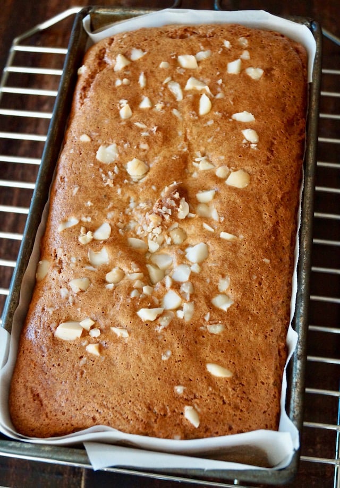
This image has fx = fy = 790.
required jaw opening for the baked loaf (centimeters): 12.0
the baked loaf end-to-end length (centimeters): 20.3
the baked loaf depth value (centimeters): 38.6
